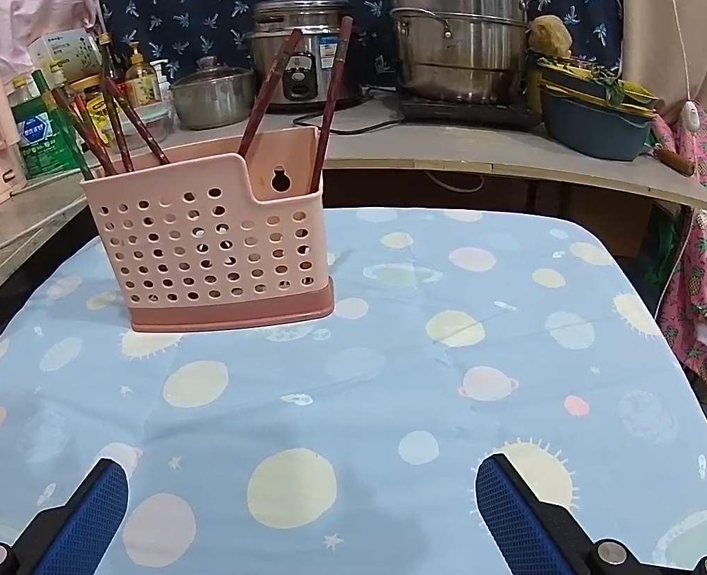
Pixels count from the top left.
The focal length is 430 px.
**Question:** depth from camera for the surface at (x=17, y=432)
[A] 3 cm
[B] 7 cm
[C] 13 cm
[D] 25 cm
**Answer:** D

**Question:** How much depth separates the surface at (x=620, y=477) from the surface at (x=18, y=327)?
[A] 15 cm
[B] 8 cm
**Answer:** A

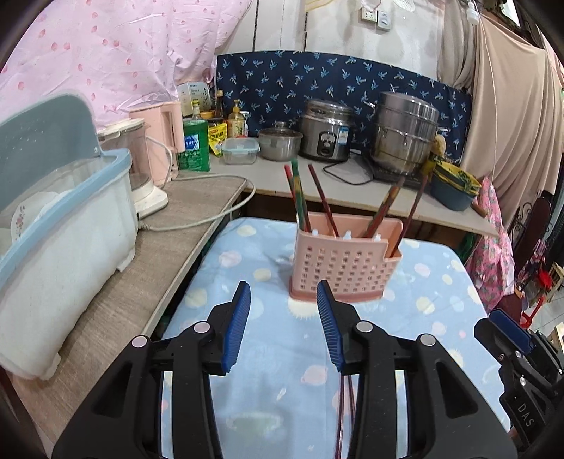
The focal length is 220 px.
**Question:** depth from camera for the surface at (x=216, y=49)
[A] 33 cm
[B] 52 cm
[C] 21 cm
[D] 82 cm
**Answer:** D

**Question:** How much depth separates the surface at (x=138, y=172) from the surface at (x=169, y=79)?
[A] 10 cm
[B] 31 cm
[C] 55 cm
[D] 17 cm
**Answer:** D

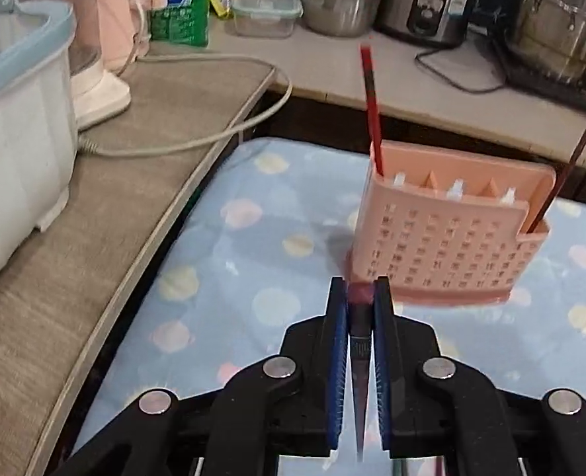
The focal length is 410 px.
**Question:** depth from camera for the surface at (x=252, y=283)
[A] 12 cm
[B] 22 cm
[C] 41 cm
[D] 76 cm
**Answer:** C

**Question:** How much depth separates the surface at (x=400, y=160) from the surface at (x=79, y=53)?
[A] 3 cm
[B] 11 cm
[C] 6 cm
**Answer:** B

